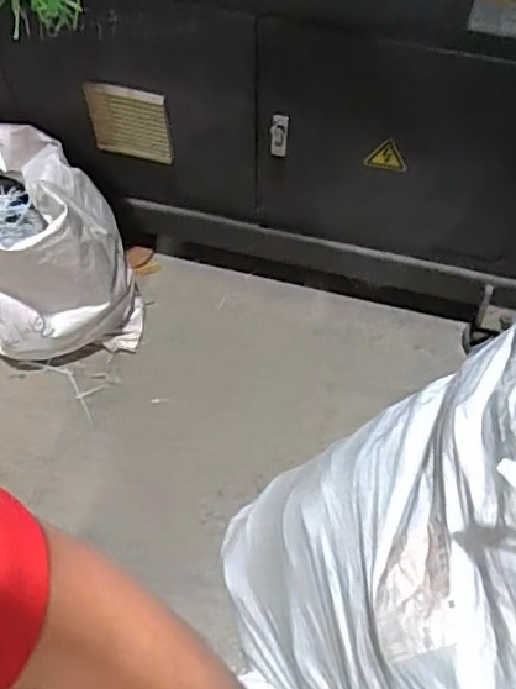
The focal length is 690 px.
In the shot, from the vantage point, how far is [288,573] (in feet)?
2.878

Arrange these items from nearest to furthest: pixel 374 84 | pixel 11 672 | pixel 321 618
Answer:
pixel 11 672 < pixel 321 618 < pixel 374 84

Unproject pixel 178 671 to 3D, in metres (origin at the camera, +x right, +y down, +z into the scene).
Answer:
(-0.031, 0.129, 0.284)

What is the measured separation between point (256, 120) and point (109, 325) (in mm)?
505

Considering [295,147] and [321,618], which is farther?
[295,147]

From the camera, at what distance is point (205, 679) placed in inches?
11.52

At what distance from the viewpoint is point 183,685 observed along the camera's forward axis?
0.284 m

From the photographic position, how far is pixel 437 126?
106.5cm

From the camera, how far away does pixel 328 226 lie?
137.6 centimetres

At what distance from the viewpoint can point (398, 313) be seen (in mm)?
1474

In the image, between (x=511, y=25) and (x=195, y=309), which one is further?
(x=195, y=309)

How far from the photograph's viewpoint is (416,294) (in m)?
1.413

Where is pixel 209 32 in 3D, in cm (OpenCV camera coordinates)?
(-7.5, -48.0, 103.4)

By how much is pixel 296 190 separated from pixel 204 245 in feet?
0.797

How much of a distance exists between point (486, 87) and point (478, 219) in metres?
0.303

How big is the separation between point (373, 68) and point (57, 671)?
93.1 centimetres

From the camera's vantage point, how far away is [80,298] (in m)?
1.290

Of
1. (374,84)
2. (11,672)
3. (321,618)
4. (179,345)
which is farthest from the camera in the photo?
(179,345)

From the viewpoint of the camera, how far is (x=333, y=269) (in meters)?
1.389

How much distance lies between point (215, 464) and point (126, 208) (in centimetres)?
55.8

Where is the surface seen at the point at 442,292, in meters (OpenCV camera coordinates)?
(0.373, -0.107, 1.379)

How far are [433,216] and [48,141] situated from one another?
2.405ft

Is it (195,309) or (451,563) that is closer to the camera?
(451,563)
